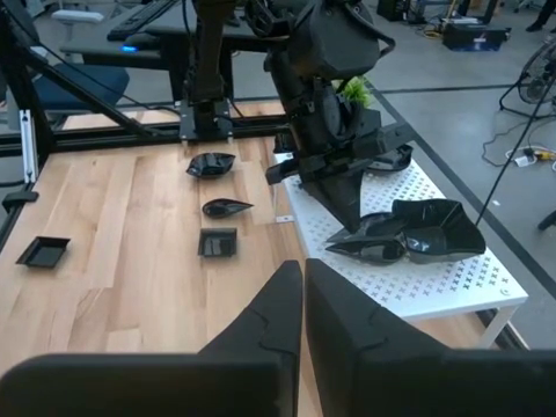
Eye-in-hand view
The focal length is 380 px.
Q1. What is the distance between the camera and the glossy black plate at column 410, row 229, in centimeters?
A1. 44.5 cm.

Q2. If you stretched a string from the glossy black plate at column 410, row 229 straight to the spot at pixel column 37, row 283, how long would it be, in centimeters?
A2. 54.6 cm.

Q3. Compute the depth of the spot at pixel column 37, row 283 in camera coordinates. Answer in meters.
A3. 0.564 m.

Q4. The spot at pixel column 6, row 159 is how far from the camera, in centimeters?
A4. 85.5 cm.

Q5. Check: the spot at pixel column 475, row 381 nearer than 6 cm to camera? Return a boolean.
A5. True

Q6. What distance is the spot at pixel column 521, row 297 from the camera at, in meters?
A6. 0.404 m.

